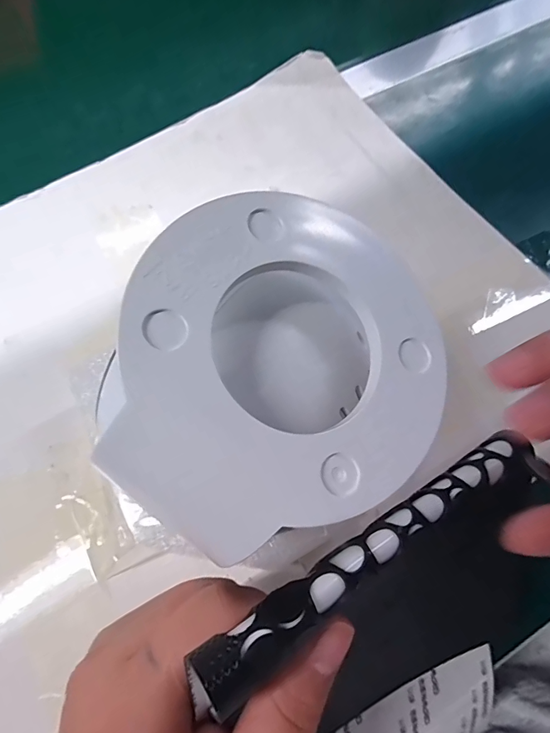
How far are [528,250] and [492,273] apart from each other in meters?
0.030

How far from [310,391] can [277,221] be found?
0.171 ft

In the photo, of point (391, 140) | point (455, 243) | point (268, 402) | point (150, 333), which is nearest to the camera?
point (150, 333)

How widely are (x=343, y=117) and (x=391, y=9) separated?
22.4 centimetres

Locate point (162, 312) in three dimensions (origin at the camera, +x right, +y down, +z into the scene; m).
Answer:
(-0.028, -0.014, 0.106)

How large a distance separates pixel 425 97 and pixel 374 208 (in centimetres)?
12.3

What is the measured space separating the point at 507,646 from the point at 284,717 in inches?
5.34

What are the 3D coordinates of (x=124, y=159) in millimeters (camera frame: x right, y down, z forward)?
(-115, -159, 322)

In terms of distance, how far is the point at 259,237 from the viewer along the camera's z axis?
0.393 ft

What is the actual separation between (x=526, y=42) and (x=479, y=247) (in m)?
0.223

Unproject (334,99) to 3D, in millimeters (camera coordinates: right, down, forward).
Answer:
(47, -214, 336)

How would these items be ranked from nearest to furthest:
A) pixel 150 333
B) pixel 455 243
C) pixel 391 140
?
pixel 150 333, pixel 455 243, pixel 391 140

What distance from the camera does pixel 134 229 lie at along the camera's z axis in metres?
0.298

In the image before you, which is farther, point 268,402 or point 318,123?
point 318,123

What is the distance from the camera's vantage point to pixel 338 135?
0.326m

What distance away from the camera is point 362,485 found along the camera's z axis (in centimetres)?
11.1

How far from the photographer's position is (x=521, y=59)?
0.357 meters

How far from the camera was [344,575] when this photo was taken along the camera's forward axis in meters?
0.111

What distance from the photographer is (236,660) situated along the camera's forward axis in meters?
0.095

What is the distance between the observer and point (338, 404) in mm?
132

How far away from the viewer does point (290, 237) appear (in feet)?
0.403

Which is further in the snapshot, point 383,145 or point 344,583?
point 383,145

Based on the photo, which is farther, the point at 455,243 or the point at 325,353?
the point at 455,243
